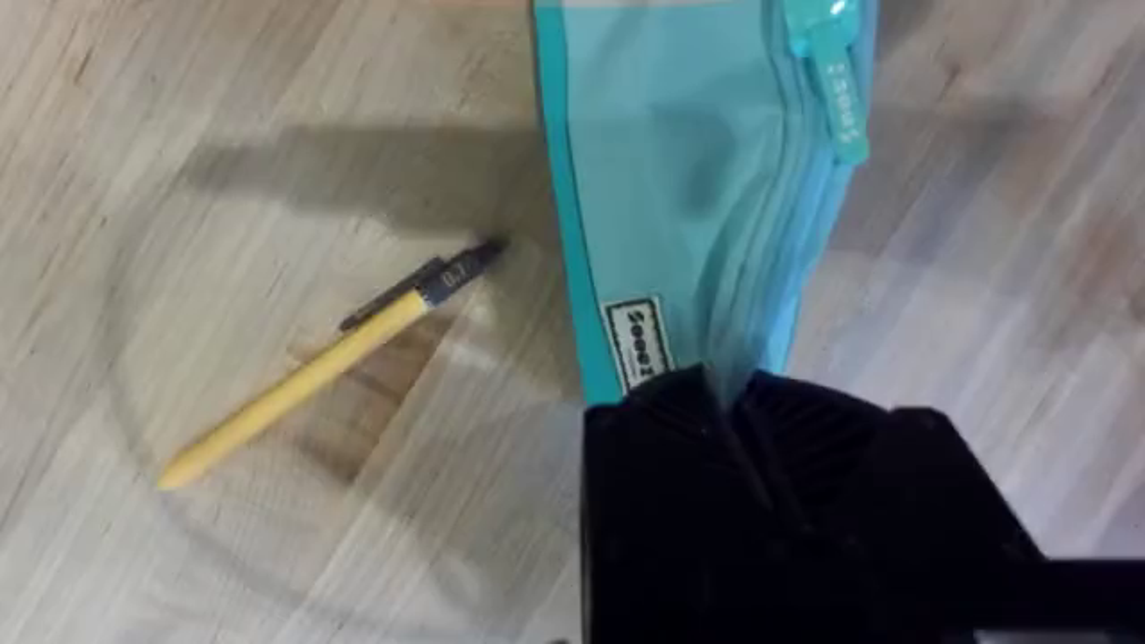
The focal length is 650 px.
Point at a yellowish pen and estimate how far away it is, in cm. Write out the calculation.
Pixel: (439, 279)
Opposite edges: (157, 481), (490, 242)
Apparent size = √((490 − 157)² + (481 − 242)²) = 410 px
Physical size ≈ 14.6 cm
Distance = focal length × physical size / apparent size = 650 × 14.6 / 410 = 23.1 cm
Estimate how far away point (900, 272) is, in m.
0.280
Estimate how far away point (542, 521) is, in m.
0.263
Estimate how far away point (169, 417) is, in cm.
23.2
